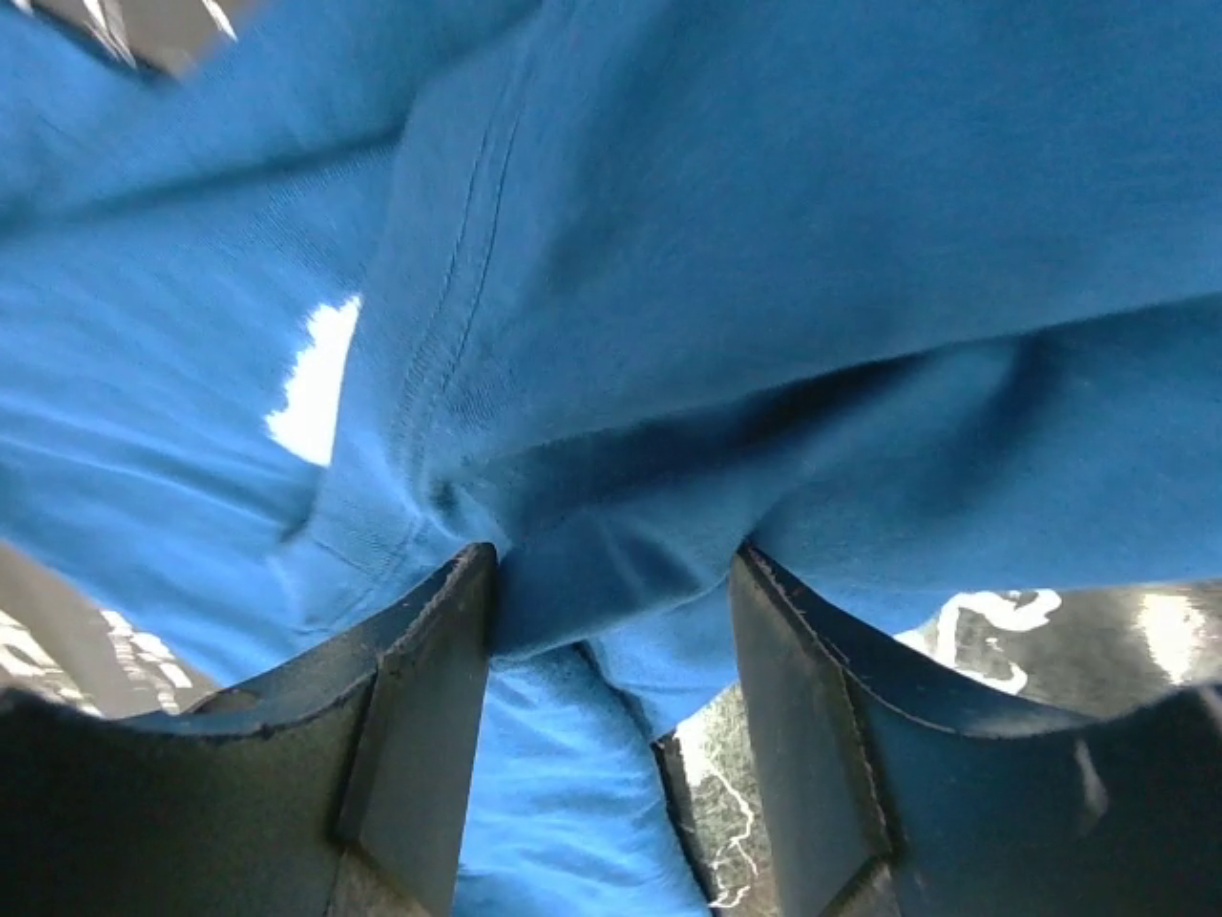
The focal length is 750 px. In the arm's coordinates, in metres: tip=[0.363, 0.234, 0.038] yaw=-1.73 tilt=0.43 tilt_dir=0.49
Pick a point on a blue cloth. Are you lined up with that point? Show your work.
Blue cloth: at (842, 285)
Spot straight below the gripper: (609, 564)
Error right in the image ≈ 0.038 m
Error up in the image ≈ 0.056 m
Image right, in the arm's axes = (cos(yaw), sin(yaw)) = (cos(-1.73), sin(-1.73)) = (-0.159, -0.987)
Image up, in the arm's axes = (-sin(yaw), cos(yaw)) = (0.987, -0.159)
Move = error right × image right + error up × image up = 0.038 × (-0.159, -0.987) + 0.056 × (0.987, -0.159) = (0.049, -0.046) m
Target = tip + move = (0.363, 0.234) + (0.049, -0.046) = (0.412, 0.188) m
Distance to move = √(0.049² + (-0.046)²) = 0.067 m
Lined up (within 0.02 m)? 0.067 ≥ 0.02, so no
